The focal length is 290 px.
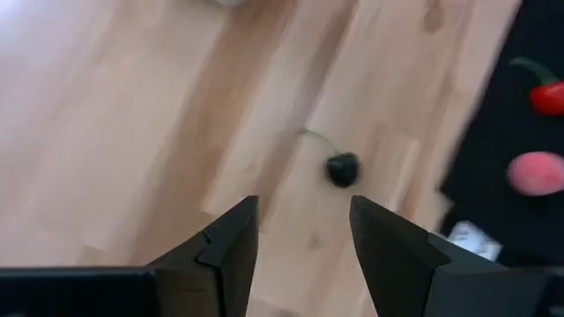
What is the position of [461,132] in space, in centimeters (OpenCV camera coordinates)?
(14.7, -2.4, 23.5)

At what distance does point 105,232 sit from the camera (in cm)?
18.8

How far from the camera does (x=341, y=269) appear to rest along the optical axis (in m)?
0.207

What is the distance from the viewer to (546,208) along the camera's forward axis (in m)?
0.221

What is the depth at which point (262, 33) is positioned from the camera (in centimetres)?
22.1

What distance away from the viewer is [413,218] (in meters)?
0.220

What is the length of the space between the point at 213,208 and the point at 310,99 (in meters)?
0.108

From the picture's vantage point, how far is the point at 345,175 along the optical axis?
0.202 meters

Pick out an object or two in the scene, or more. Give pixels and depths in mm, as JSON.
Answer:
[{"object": "small dark cherry", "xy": [342, 169], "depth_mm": 201}]

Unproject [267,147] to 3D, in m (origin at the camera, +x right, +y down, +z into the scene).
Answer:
(-0.012, -0.010, 0.211)

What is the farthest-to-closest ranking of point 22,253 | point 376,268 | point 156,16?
1. point 156,16
2. point 22,253
3. point 376,268

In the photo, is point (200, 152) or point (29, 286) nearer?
point (29, 286)

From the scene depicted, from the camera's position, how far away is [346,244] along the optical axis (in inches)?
8.27

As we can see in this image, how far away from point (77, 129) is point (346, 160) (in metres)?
0.187

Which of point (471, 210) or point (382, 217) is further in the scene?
point (471, 210)

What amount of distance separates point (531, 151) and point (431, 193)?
0.097m

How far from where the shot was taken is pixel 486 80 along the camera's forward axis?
244mm

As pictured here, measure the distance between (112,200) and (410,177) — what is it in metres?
0.218
